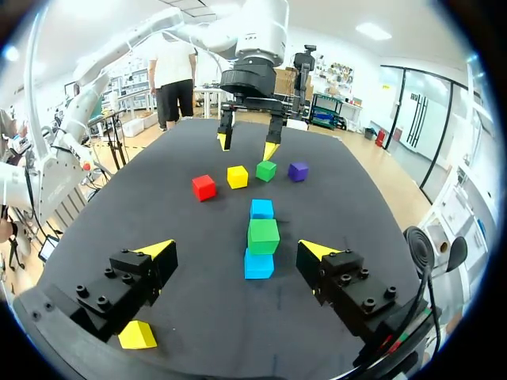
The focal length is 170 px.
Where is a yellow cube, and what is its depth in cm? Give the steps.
Pixel: (236, 174)
Opposite edges: (237, 166), (237, 188)
Apparent size = 188 − 166 = 22 px
Actual size ≈ 4.0 cm
Distance from the camera = focal length × actual size / apparent size = 170 × 4.0 / 22 = 30.9 cm
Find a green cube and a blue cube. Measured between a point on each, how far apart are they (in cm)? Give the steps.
Green cube: at (263, 229), depth ≈ 17.3 cm
Blue cube: at (261, 210), depth ≈ 23.7 cm
Difference across the image ≈ 1.3 cm
Depth difference = 23.7 − 17.3 = 6.4 cm
Distance = √(difference across the image² + depth difference²) = √(1.3² + 6.4²) = 6.5 cm
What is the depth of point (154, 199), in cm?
27.6
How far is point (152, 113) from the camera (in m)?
2.85
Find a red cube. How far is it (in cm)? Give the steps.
Pixel: (204, 188)
Opposite edges: (200, 177), (208, 198)
Apparent size = √((208 − 200)² + (198 − 177)²) = 22 px
Actual size ≈ 3.8 cm
Distance from the camera = focal length × actual size / apparent size = 170 × 3.8 / 22 = 29.4 cm
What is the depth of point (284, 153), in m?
0.45
